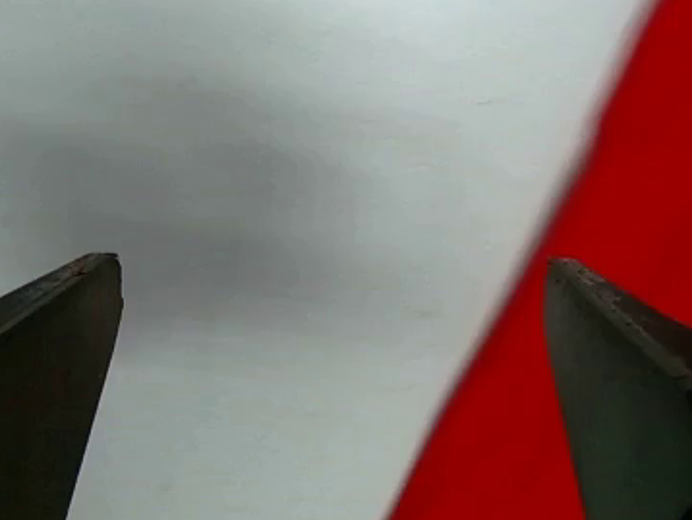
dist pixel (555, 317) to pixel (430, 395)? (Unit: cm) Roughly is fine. Roughly 18 cm.
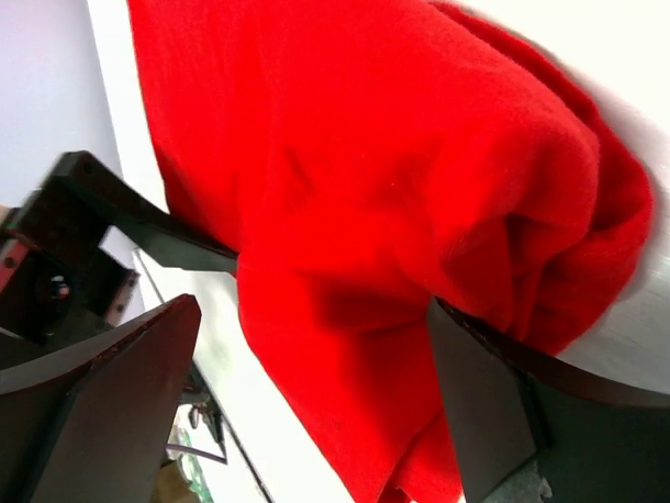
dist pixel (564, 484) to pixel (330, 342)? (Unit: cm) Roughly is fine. Roughly 12 cm.
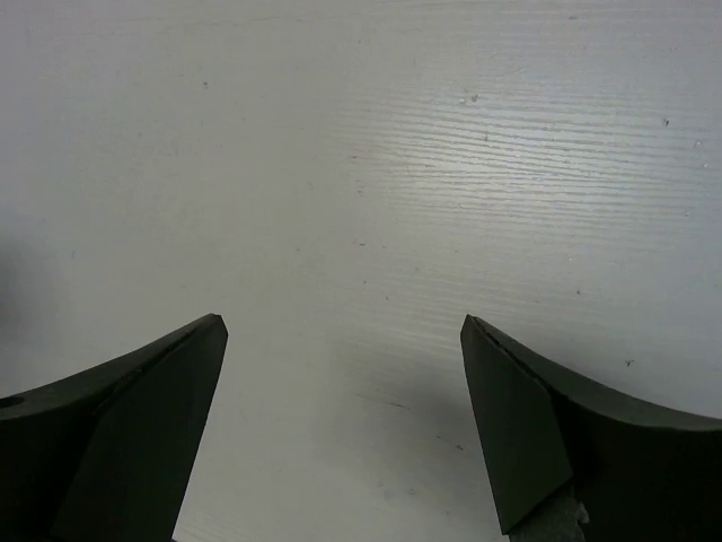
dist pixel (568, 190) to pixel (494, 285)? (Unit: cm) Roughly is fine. Roughly 6 cm.
